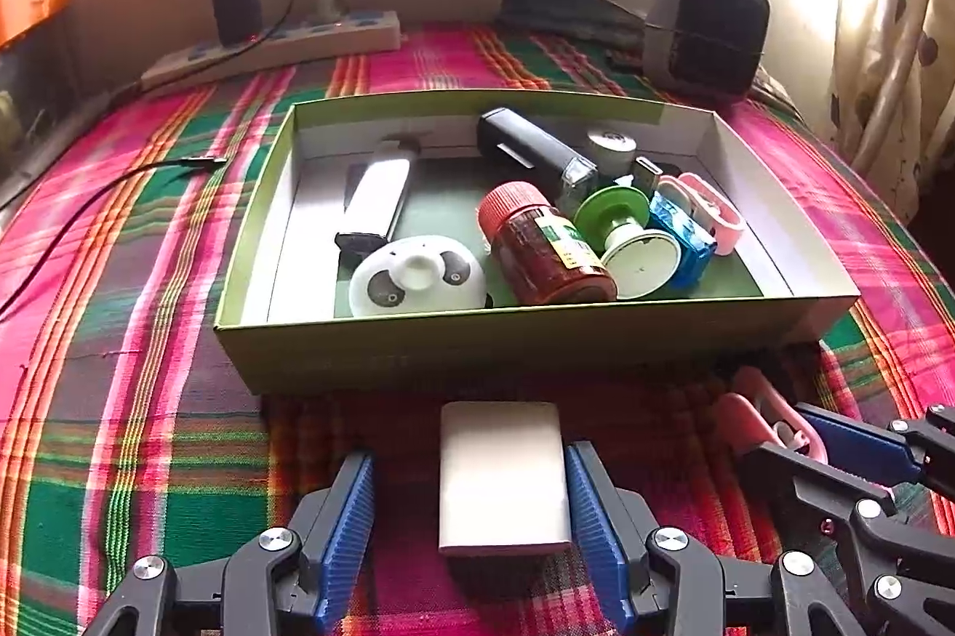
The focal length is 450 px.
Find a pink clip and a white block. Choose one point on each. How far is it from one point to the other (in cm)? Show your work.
Pink clip: pixel (751, 415), depth ≈ 12.1 cm
White block: pixel (500, 480), depth ≈ 10.6 cm
Difference in the image plane ≈ 8.3 cm
Depth difference = 12.1 - 10.6 = 1.5 cm
Straight-line distance = sqrt(difference in the image plane^2 + depth difference^2) = sqrt(8.3^2 + 1.5^2) = 8.4 cm
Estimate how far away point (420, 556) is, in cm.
11.1
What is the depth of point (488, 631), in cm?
9.9
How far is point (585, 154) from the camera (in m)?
0.228
